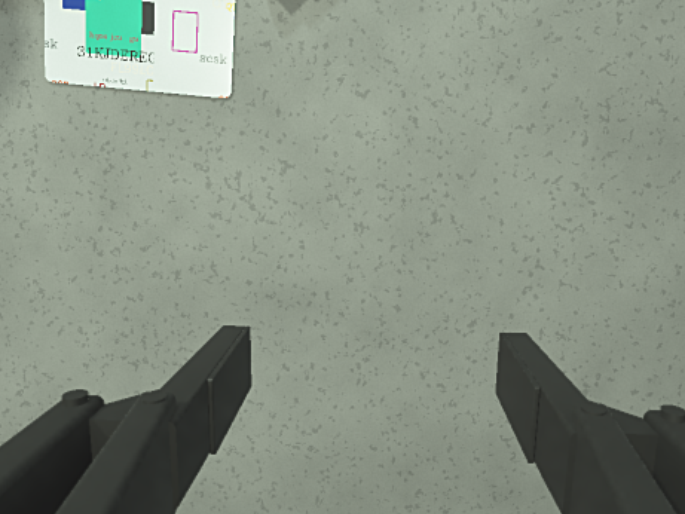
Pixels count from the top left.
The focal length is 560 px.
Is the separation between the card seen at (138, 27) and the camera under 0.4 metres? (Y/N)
Y.
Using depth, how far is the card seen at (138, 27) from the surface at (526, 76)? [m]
0.176
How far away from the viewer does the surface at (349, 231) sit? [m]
0.268
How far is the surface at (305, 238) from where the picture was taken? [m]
0.270
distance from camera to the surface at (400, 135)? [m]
0.258
